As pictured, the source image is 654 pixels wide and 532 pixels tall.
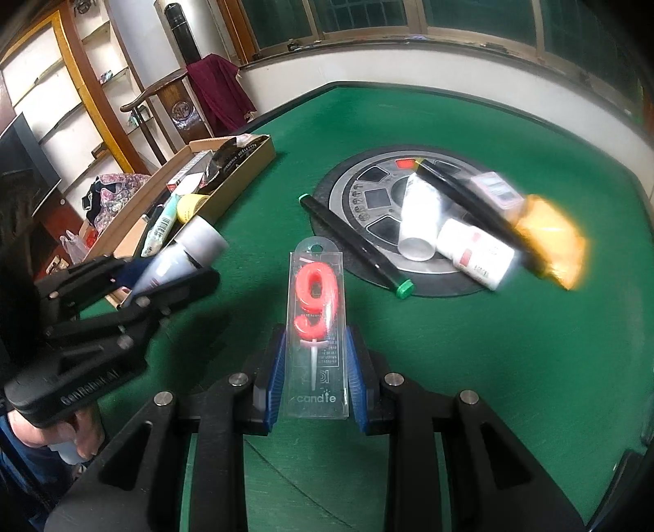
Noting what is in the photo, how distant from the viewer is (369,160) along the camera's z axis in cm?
28.9

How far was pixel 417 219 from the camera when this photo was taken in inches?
6.96

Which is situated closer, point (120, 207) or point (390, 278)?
point (390, 278)

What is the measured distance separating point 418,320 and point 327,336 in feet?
0.260

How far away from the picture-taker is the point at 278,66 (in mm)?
1275

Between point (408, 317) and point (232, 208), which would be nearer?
point (408, 317)

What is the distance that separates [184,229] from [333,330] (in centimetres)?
10.5

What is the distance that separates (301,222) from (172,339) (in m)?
0.167

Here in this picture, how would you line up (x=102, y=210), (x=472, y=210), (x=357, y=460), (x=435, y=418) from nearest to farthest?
1. (x=435, y=418)
2. (x=357, y=460)
3. (x=472, y=210)
4. (x=102, y=210)

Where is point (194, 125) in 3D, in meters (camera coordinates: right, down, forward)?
(-0.516, -0.627, 0.876)

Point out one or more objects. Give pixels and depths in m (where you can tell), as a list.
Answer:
- black marker (356, 245): 0.196 m
- yellow packet (552, 241)
- bottle (180, 253): 0.132 m
- small box (495, 188): 0.168 m
- tray (241, 172): 0.293 m
- clear candle pack (317, 327)

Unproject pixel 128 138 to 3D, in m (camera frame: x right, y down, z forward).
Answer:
(-1.341, -0.953, 1.278)

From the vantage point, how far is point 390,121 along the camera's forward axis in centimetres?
35.7

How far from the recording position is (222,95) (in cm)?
84.0

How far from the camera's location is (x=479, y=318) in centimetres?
14.7

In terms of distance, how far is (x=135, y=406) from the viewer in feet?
0.532

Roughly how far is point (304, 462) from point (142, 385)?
161mm

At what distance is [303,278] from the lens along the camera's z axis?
133 mm
